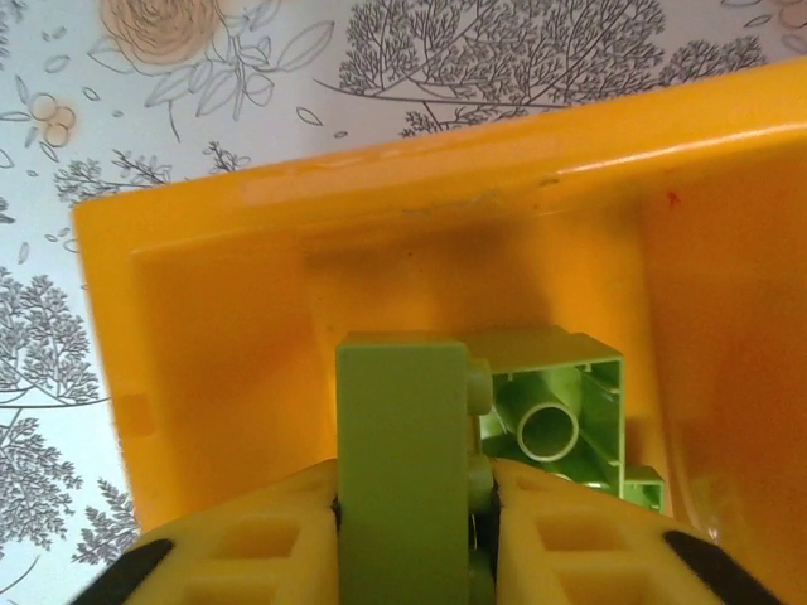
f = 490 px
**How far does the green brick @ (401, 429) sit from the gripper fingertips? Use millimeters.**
~29 millimeters.

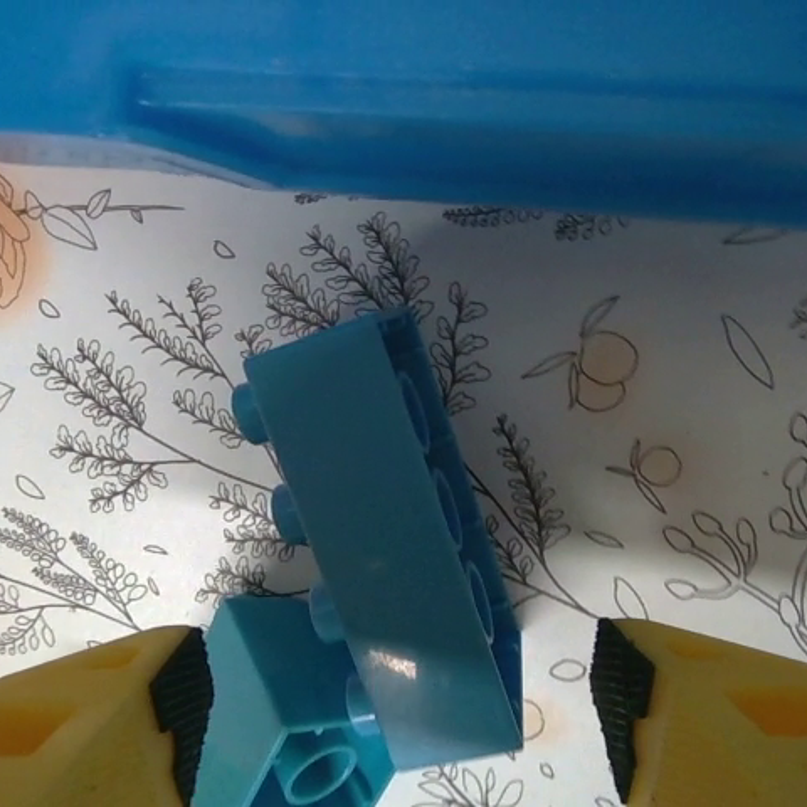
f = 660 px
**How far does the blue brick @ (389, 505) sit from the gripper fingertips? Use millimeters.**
~23 millimeters.

